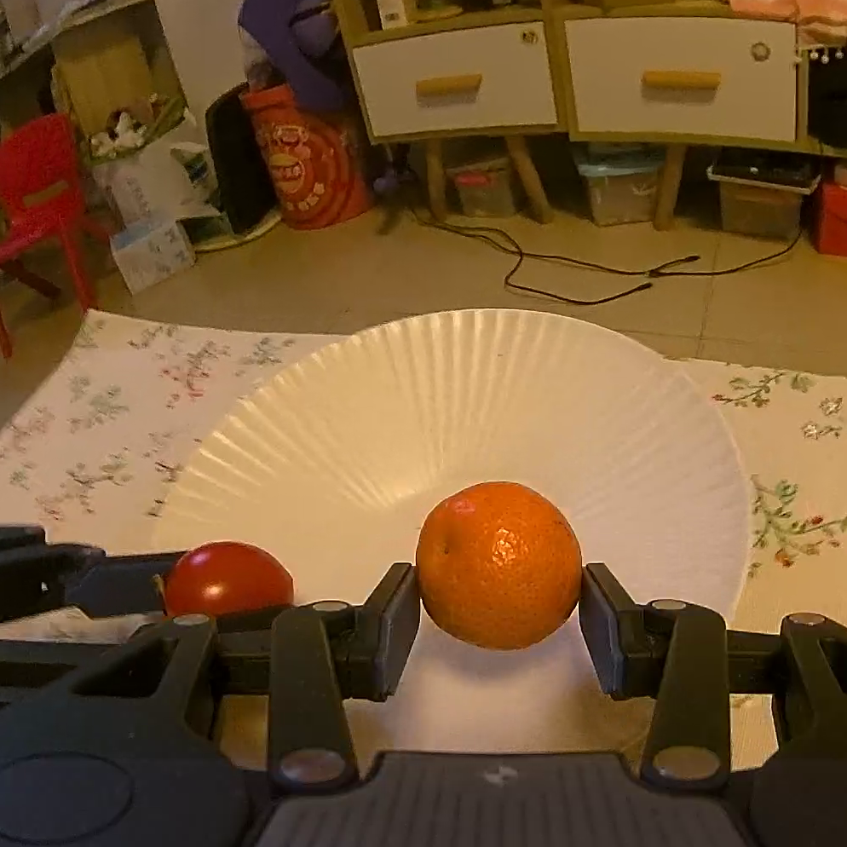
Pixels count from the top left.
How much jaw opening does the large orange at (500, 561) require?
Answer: 3.6 cm
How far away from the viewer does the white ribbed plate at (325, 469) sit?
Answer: 25.3 cm
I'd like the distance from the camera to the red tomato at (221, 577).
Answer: 15.7 cm
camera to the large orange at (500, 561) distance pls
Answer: 12.7 cm
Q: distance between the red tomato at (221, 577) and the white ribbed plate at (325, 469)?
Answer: 9.9 cm
